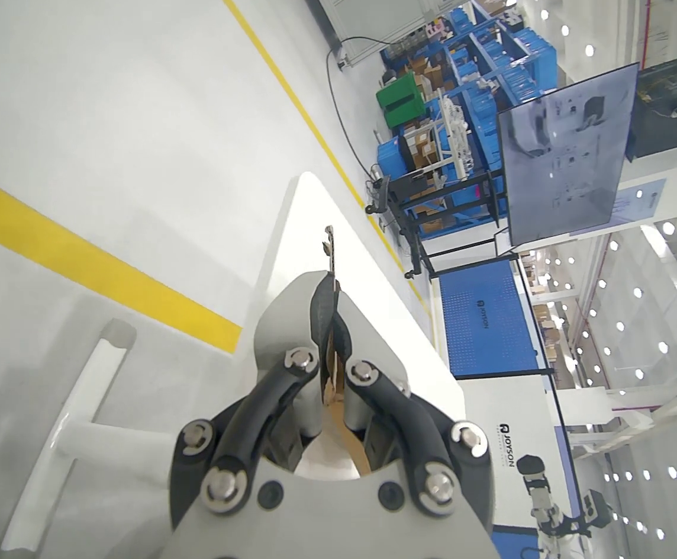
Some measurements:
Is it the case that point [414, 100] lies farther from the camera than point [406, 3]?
yes
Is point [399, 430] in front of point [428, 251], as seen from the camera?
yes
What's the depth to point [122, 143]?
Estimated at 0.76 metres.
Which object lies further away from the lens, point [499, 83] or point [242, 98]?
Point [499, 83], it's more distant.
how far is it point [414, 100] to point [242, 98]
Around 3.38 metres, point to point.
